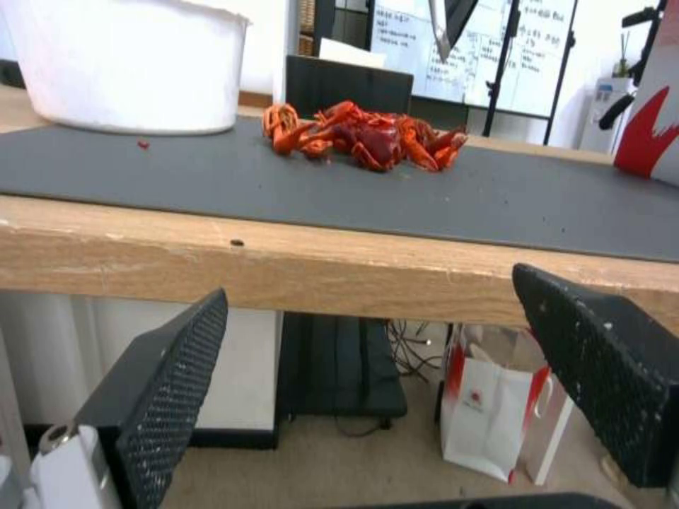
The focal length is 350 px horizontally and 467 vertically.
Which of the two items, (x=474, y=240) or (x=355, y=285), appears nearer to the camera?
(x=355, y=285)

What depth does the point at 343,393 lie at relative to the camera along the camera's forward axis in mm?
1174

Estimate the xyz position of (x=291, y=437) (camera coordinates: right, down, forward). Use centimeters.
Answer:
(-14.4, 42.7, 109.3)

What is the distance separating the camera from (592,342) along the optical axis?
0.082 metres

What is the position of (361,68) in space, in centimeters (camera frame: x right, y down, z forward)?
(4.2, -25.1, 60.4)

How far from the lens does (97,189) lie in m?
0.178

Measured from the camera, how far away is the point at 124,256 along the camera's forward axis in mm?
142

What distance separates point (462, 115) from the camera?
8.963 ft

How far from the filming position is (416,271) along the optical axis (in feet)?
0.506

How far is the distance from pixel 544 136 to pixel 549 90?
265 mm

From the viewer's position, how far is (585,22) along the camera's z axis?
249.4 cm

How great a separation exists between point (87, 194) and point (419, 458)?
1.111m

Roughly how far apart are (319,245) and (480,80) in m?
2.756

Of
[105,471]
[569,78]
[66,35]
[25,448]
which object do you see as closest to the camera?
[105,471]

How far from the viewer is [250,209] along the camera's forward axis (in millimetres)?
184

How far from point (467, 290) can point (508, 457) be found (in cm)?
107.0

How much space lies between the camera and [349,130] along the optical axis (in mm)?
313

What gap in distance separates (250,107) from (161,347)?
0.691 m

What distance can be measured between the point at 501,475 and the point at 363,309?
1.122 meters

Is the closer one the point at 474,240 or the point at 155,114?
the point at 474,240

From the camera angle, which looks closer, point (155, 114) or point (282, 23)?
point (155, 114)

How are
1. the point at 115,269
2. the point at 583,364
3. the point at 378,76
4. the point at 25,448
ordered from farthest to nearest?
the point at 25,448 → the point at 378,76 → the point at 115,269 → the point at 583,364

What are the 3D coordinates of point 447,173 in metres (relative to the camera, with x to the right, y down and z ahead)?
(0.107, -0.062, 0.334)
